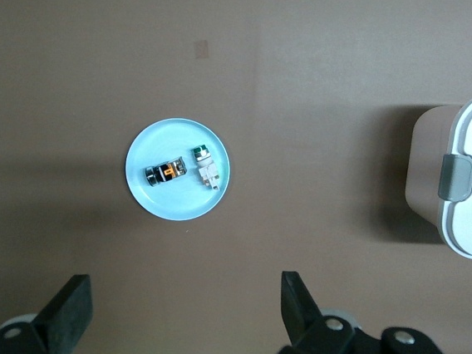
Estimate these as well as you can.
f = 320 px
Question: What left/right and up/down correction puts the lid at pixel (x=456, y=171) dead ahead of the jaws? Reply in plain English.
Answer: The planar move that aligns the end effector with the lid at pixel (x=456, y=171) is 13.5 inches right and 0.8 inches up.

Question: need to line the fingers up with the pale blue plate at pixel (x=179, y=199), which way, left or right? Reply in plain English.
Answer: To center on the pale blue plate, the arm must translate left.

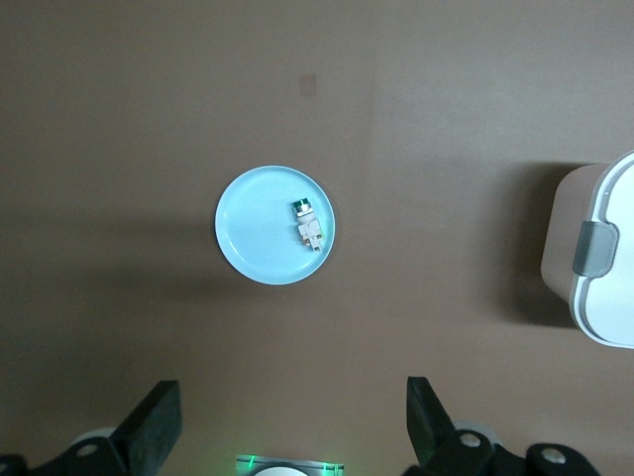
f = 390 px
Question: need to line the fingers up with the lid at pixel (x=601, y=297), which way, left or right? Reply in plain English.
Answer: To center on the lid at pixel (x=601, y=297), the arm must translate right.

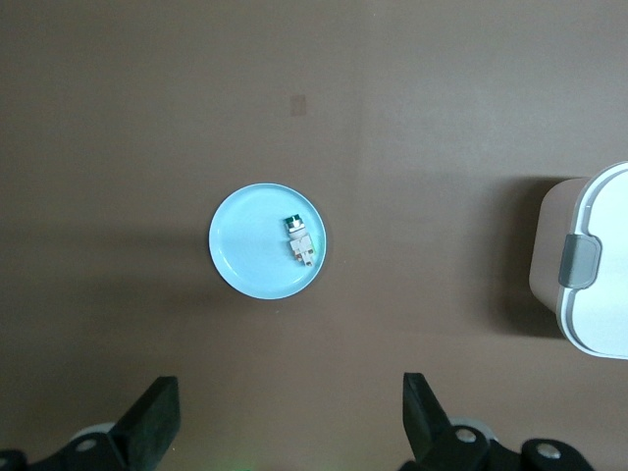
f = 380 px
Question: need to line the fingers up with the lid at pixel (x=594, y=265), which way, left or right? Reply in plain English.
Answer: To center on the lid at pixel (x=594, y=265), the arm must translate right.

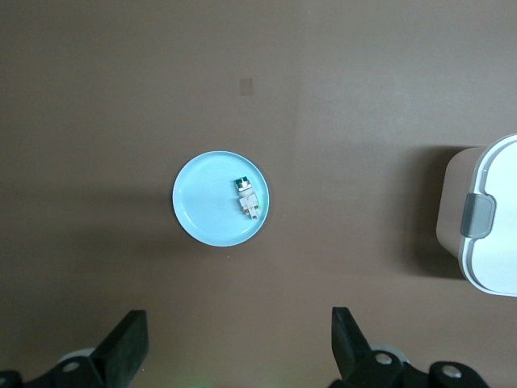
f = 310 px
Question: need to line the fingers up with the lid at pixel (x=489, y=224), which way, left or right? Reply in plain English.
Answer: To center on the lid at pixel (x=489, y=224), the arm must translate right.

